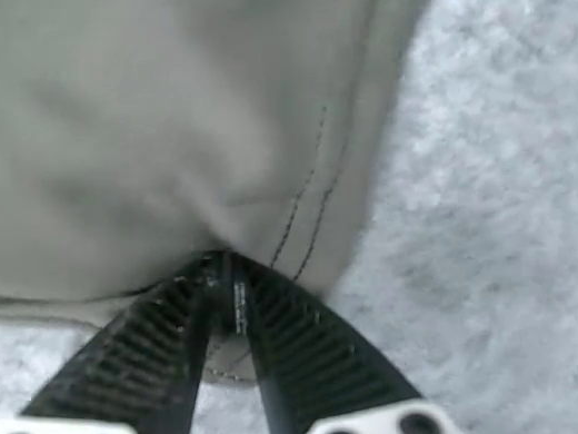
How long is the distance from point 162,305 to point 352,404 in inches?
1.82

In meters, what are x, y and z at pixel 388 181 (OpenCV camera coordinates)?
(0.023, -0.008, 0.119)

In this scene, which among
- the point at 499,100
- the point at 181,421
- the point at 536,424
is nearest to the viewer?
the point at 181,421

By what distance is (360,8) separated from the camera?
0.10 metres

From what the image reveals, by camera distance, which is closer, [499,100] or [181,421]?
[181,421]

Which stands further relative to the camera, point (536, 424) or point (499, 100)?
point (536, 424)

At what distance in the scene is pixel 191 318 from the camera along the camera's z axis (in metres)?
0.11

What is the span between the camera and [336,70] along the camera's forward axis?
10.9cm

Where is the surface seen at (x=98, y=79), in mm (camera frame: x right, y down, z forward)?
(-42, -30, 109)

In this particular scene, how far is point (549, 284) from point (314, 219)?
0.204ft

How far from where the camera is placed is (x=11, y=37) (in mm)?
106

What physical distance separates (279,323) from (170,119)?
0.05 m

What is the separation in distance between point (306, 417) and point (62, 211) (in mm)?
75

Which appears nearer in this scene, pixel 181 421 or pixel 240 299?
pixel 181 421

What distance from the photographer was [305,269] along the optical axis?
0.13 m

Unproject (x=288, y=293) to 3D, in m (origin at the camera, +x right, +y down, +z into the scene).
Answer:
(0.000, 0.017, 0.116)

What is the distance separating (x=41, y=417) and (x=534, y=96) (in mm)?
113

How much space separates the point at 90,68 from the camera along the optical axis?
108 mm

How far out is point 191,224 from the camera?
12.3 centimetres

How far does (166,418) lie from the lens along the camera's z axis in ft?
0.28

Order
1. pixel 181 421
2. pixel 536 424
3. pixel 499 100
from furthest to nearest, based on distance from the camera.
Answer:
pixel 536 424
pixel 499 100
pixel 181 421

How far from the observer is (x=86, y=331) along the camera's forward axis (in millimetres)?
129

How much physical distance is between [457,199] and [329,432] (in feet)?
0.21
